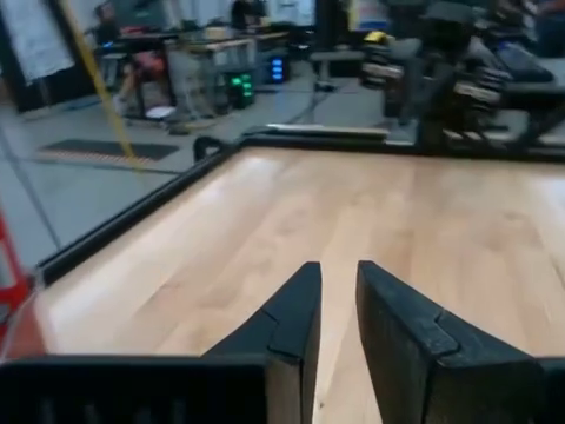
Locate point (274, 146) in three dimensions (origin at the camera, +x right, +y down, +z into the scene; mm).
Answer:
(-14, -132, 775)

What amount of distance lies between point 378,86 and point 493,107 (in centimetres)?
14.9

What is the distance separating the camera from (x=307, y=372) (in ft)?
0.228

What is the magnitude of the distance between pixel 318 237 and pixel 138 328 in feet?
0.704

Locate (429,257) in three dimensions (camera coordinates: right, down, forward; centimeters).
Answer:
(15.5, 4.8, 39.5)

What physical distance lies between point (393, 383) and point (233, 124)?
165.46 inches

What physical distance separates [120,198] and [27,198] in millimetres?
688

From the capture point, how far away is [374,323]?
0.273ft

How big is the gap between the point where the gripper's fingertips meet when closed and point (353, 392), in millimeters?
184

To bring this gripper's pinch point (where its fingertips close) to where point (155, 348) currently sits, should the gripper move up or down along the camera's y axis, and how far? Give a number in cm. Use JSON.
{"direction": "down", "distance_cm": 8.8}

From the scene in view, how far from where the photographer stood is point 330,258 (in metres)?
0.406

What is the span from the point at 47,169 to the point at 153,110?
4.605ft

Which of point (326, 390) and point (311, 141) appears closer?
point (326, 390)

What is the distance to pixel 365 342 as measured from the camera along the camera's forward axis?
0.092m

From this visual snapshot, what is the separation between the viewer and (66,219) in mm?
2465

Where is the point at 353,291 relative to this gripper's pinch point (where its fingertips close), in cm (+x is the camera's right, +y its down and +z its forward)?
(5.0, 5.4, 24.5)

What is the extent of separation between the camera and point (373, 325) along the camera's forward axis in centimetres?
8.4

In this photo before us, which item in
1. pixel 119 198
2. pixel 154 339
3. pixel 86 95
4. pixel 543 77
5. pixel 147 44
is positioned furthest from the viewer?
pixel 86 95

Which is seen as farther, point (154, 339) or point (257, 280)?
point (257, 280)

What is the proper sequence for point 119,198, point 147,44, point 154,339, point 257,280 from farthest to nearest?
point 147,44
point 119,198
point 257,280
point 154,339

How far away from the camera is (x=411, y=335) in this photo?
0.063m

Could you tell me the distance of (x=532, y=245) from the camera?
0.400 m

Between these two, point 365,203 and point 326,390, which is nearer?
point 326,390

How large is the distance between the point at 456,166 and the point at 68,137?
441.1cm

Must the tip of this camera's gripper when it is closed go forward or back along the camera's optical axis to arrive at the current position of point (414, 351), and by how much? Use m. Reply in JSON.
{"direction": "back", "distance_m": 0.047}

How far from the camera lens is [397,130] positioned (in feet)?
2.493

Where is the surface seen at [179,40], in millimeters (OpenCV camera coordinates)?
(-1108, -1852, 4190)
